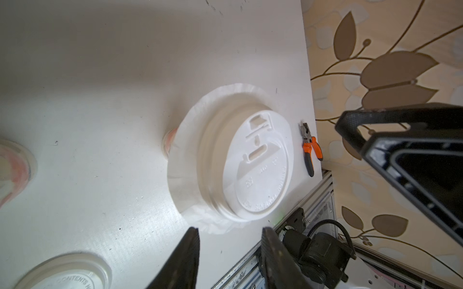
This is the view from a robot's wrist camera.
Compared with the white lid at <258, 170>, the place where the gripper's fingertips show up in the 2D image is lower.
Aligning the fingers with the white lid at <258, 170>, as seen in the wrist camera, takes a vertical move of 14 millimeters up.
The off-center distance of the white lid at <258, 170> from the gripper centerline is 22 millimeters to the right.
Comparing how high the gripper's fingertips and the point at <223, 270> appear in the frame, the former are higher.
